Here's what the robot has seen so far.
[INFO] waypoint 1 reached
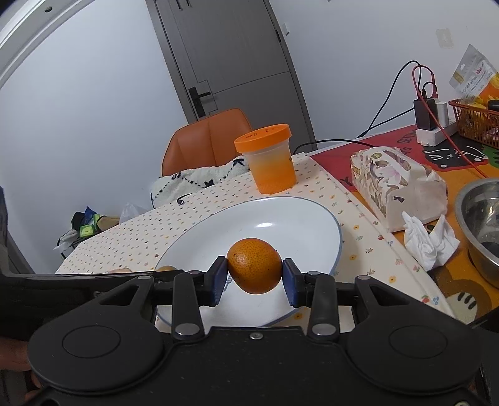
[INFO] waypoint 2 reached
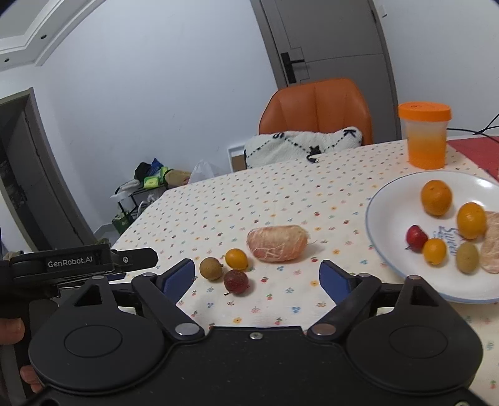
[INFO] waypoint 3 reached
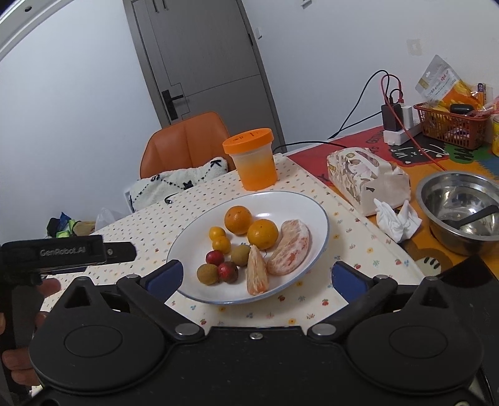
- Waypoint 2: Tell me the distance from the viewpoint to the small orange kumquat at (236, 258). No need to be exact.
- about 0.25m
